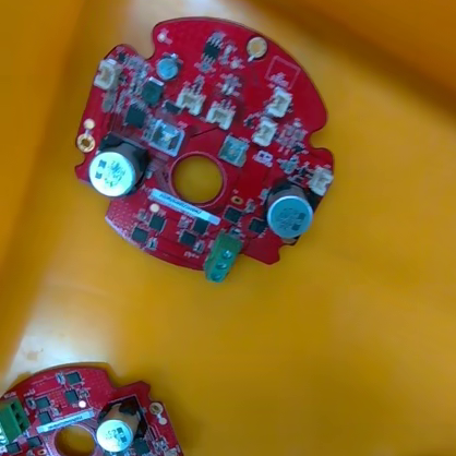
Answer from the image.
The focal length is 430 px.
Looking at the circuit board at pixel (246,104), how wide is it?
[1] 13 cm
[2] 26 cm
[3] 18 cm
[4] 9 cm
4
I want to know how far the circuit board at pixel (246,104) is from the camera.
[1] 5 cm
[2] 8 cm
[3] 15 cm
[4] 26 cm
3
